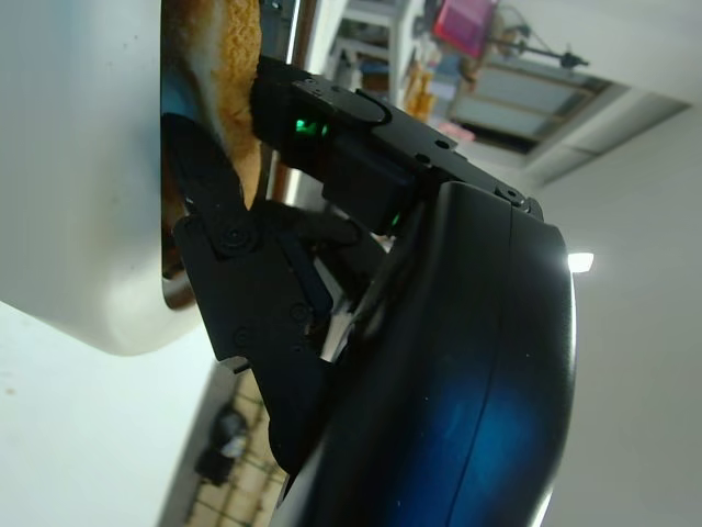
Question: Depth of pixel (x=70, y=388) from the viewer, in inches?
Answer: 11.4

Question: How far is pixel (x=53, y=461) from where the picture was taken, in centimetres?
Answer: 30.0

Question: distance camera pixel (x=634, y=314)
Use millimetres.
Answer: 2694

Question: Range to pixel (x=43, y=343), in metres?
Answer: 0.248

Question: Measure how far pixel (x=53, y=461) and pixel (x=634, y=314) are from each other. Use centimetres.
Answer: 360.6

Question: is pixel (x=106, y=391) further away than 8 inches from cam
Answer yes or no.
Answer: yes

